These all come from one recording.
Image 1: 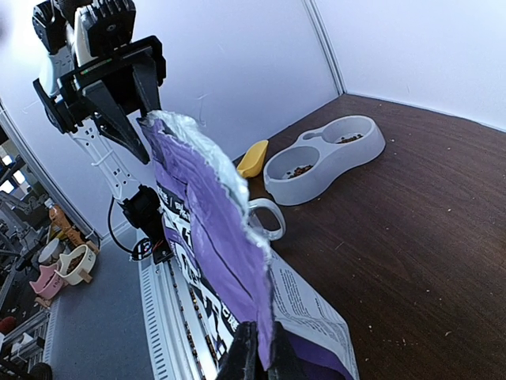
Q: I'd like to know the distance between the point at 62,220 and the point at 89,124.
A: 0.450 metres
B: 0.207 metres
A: A
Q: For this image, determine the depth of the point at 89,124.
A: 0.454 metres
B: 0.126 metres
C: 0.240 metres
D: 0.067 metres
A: A
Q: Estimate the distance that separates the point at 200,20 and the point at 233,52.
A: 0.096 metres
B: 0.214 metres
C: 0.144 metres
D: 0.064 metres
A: C
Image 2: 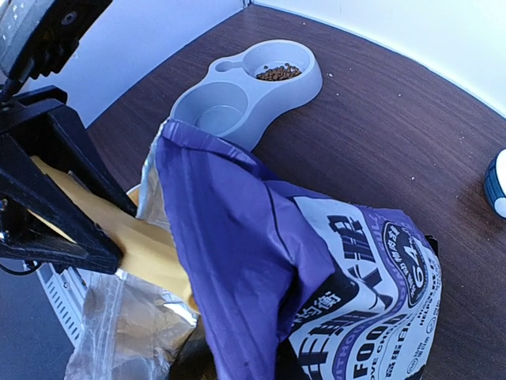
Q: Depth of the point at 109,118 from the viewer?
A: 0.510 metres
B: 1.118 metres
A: A
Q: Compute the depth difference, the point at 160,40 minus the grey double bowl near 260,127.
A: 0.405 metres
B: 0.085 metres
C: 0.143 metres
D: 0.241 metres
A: C
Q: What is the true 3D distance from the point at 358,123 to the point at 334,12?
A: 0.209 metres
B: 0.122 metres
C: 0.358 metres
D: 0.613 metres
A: C
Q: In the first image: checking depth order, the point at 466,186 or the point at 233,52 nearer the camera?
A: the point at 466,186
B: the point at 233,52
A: A
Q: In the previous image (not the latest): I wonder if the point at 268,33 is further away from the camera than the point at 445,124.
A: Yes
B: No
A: A
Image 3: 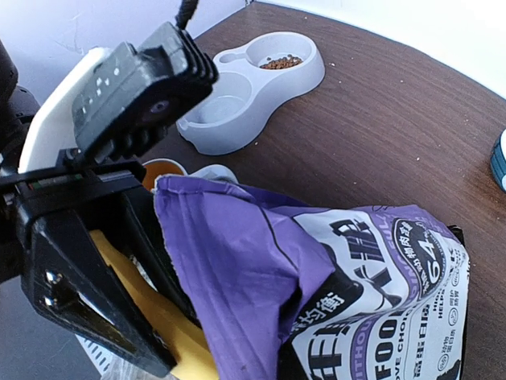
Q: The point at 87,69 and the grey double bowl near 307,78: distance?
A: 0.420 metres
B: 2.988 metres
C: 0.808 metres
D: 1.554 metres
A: A
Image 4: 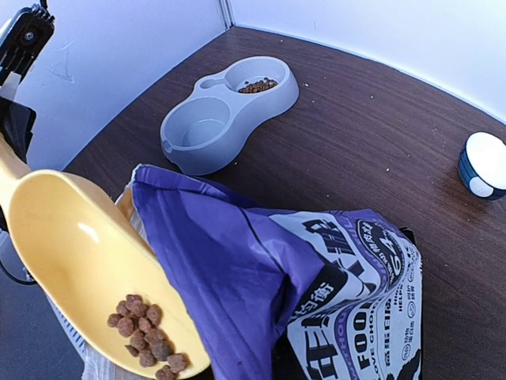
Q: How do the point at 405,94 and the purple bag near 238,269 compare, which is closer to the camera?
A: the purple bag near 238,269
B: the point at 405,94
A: A
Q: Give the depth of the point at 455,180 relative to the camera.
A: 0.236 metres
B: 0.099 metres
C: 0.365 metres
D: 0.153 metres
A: C
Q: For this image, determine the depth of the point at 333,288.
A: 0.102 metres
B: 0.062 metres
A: A
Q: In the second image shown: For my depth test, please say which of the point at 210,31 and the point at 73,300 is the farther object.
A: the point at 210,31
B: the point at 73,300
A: A
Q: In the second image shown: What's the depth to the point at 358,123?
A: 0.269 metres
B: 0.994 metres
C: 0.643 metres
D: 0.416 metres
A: D
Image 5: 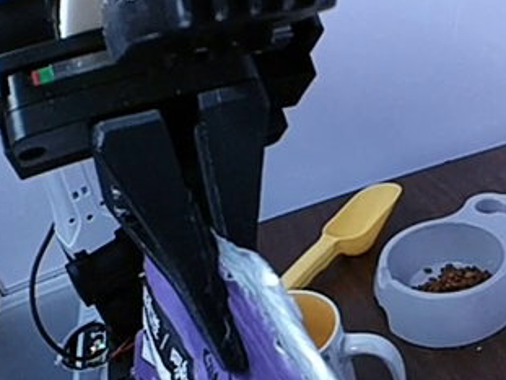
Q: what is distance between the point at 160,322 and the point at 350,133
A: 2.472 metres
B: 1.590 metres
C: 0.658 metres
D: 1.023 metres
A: C
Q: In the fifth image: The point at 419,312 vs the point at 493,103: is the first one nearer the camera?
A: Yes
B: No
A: A
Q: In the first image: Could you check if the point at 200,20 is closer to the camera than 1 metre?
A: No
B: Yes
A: B
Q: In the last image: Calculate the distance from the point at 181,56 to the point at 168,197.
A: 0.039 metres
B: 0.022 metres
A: A
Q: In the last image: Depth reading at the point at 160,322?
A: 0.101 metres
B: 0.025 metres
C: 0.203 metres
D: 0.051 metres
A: C
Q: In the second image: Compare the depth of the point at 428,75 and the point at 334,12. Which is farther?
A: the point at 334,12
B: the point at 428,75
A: A
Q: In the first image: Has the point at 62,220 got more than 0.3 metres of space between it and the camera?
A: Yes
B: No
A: A
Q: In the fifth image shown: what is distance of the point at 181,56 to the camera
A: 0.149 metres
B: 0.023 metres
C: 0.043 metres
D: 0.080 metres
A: A
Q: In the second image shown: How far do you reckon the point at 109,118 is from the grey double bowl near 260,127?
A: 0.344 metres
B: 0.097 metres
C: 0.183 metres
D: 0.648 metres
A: A
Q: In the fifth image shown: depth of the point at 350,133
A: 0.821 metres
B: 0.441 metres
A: A
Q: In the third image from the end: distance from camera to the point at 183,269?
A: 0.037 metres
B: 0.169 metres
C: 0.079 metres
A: C
